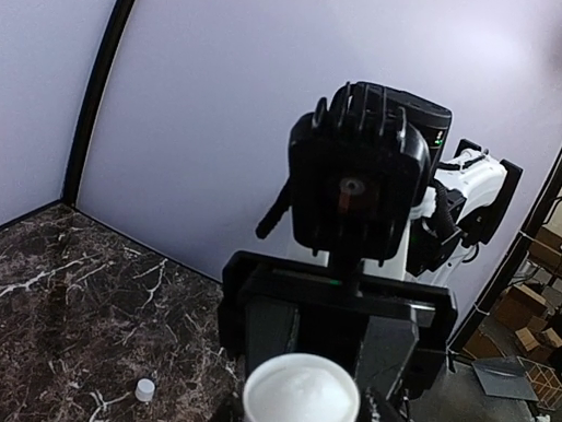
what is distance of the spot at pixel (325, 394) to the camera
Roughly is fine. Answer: 0.06 m
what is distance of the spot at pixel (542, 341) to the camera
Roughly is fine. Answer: 2.68 m
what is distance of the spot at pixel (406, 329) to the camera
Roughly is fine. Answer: 0.14 m
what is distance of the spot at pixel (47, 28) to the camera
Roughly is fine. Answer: 0.54 m
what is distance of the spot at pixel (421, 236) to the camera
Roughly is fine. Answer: 0.25 m
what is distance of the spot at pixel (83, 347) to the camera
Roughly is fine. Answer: 0.47 m
